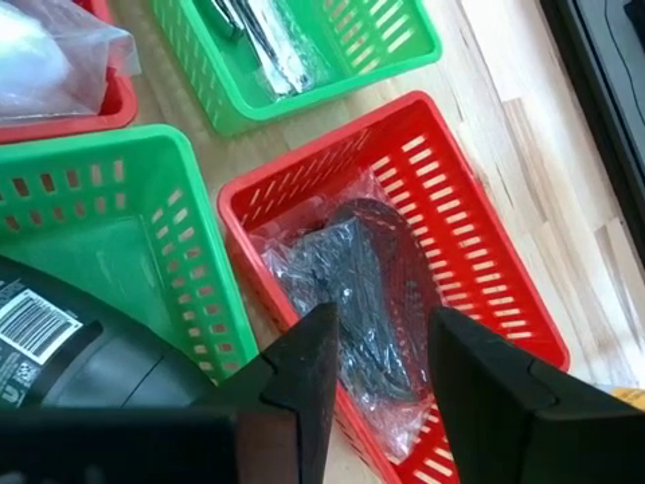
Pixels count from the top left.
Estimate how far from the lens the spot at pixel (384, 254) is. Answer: It's about 0.192 m away.
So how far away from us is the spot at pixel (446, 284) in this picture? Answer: It's roughly 0.236 m from the lens.
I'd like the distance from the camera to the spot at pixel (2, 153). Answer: Roughly 0.121 m from the viewpoint.
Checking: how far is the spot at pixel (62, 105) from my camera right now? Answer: Looks like 0.128 m.
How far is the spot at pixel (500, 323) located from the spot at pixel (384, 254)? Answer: That's roughly 0.083 m.
